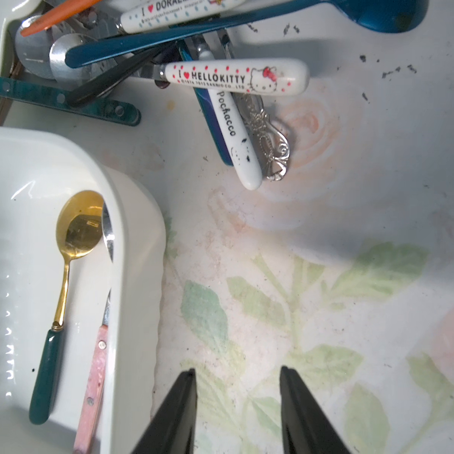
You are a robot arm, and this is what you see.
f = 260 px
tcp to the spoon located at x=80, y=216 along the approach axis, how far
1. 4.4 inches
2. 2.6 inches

1.

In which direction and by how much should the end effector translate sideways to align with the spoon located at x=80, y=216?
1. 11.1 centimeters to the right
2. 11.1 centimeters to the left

2.

